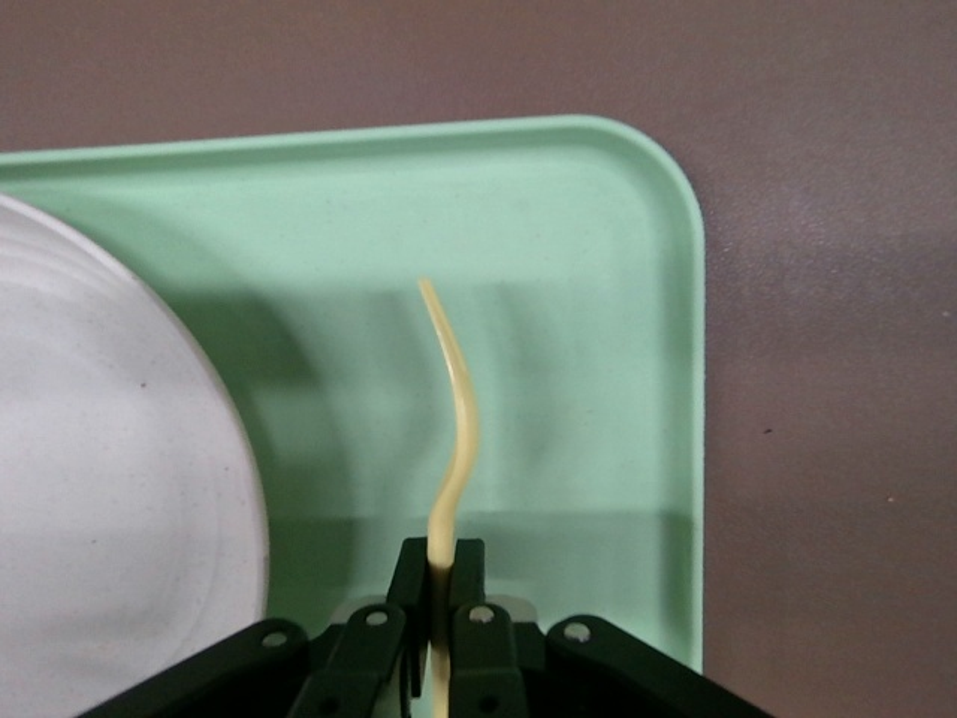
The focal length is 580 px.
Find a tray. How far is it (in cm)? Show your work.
Pixel: (554, 228)
Endpoints: (352, 130), (352, 597)
Apparent size = 597 - 130 = 467 px
True size ≈ 13.7 cm
Distance = focal length × true size / apparent size = 580 × 13.7 / 467 = 17.0 cm
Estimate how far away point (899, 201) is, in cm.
15.8
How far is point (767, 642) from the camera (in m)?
0.174
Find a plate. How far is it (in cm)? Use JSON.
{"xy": [135, 519], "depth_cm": 17.7}
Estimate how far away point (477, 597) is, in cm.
12.8
